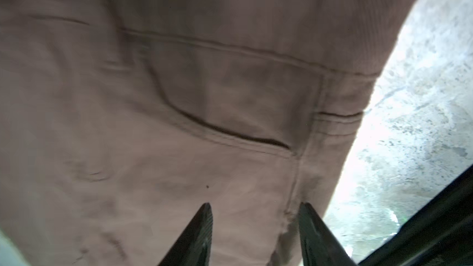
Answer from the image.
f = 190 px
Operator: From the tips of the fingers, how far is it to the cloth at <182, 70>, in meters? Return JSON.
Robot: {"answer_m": 0.085}
